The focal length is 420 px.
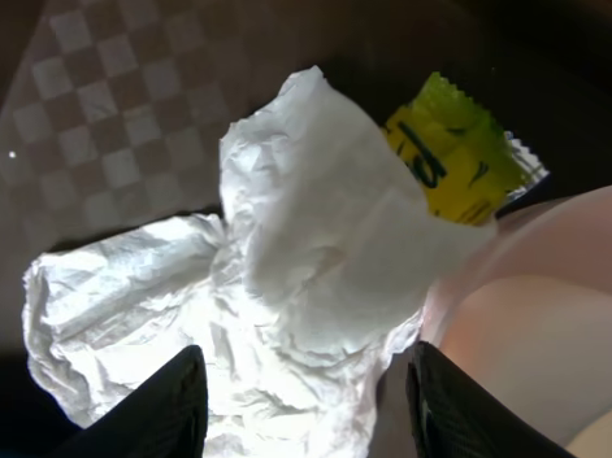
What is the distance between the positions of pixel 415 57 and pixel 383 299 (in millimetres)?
87

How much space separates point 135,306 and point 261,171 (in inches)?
2.44

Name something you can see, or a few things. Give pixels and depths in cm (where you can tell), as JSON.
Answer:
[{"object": "brown serving tray", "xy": [83, 138], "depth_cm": 15.0}, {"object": "pinkish cup", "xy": [591, 321]}, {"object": "green-yellow wrapper", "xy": [447, 157], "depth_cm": 12.3}]

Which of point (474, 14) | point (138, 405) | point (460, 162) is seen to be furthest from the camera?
point (474, 14)

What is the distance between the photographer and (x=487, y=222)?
11.4 cm

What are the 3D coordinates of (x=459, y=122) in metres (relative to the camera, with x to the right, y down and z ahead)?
(0.045, -0.031, 0.123)

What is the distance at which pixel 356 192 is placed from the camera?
111 millimetres

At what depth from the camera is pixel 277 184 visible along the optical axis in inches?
4.75

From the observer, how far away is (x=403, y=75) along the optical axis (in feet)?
0.485

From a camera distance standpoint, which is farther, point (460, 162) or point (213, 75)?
point (213, 75)

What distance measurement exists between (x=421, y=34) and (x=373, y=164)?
0.066 metres

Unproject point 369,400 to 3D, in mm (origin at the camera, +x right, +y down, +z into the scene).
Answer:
(21, 57, 141)

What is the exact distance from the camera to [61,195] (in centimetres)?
15.3

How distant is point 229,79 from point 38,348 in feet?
0.380

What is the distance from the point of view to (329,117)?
0.118 meters

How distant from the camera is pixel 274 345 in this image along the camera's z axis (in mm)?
123

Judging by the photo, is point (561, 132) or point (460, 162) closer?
point (460, 162)

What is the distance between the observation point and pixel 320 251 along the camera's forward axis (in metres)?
0.115
